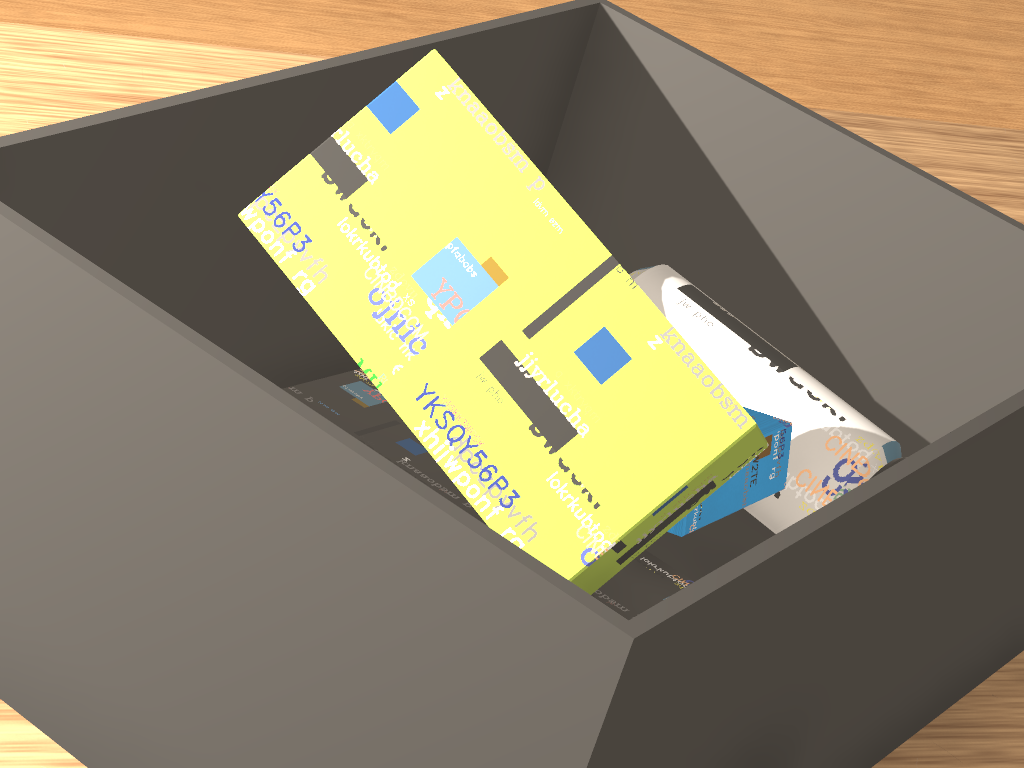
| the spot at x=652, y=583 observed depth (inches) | 37.0 |
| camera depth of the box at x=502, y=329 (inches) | 34.8 |
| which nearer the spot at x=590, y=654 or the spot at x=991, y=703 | spot at x=590, y=654 |
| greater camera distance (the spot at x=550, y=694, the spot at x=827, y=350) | spot at x=827, y=350 |
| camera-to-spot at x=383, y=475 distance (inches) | 29.5 |
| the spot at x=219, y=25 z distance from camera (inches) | 126.3 |
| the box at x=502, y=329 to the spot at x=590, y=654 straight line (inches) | 7.5 |
